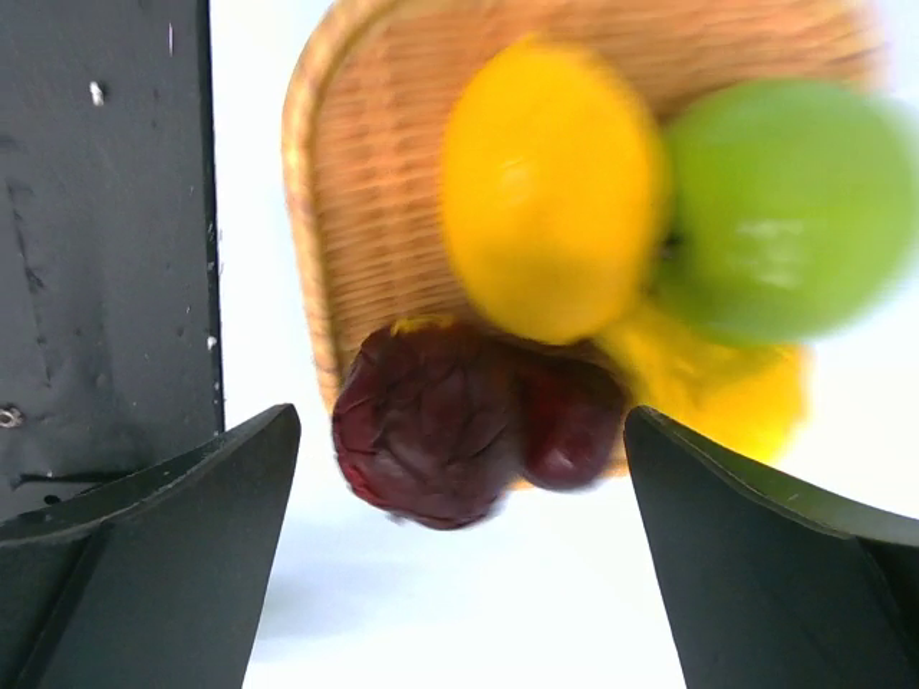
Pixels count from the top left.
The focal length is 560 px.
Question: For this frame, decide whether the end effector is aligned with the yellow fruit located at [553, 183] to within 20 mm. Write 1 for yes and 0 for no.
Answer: 0

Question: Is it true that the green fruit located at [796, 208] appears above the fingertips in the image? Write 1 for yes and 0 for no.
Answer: 1

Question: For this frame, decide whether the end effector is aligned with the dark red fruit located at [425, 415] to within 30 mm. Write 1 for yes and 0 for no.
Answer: 1

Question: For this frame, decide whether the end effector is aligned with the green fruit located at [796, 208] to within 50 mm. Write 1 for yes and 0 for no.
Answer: 0

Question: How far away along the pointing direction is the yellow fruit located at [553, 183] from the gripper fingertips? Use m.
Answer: 0.037 m

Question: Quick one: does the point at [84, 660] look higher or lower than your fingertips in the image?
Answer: lower

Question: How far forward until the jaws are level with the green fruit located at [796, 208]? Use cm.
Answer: 3.0 cm

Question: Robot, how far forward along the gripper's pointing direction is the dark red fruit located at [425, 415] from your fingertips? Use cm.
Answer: 0.6 cm

